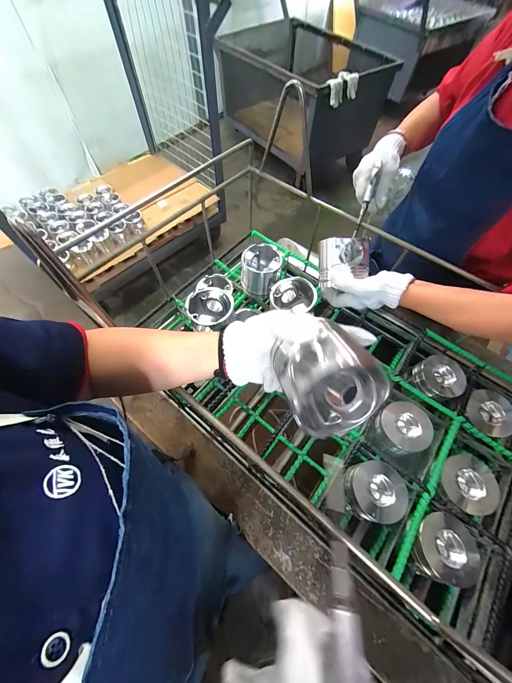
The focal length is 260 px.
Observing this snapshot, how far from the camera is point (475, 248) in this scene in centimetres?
45.6

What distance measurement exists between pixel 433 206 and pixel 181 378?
1.763 feet

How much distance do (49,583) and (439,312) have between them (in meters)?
0.534

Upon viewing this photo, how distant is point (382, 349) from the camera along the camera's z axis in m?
0.783

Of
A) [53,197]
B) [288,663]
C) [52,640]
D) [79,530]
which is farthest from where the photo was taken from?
[53,197]

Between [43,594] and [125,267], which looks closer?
[43,594]

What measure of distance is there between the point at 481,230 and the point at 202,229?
1484mm

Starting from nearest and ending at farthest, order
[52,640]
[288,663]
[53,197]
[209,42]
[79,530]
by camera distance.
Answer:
1. [52,640]
2. [79,530]
3. [288,663]
4. [209,42]
5. [53,197]

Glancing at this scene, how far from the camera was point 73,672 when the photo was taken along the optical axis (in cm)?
11.8

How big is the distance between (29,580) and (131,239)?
4.964 ft

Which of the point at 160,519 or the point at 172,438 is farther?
the point at 172,438

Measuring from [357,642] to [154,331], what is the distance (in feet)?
1.088

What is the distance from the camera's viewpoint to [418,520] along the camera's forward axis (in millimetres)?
423

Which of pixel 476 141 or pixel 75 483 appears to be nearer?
pixel 75 483

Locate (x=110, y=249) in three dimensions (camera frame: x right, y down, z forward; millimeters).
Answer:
(-762, -483, 1353)

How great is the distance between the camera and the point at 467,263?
0.487 meters

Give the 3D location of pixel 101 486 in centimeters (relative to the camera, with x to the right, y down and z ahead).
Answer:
(-10.2, 9.6, 17.1)

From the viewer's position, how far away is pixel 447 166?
45.5cm

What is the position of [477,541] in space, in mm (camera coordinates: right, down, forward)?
(390, 353, 454)

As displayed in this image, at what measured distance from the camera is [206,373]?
0.327 m

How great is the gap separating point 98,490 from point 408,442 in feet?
1.713

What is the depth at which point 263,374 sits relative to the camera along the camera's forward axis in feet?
1.033

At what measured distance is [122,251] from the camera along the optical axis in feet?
4.478
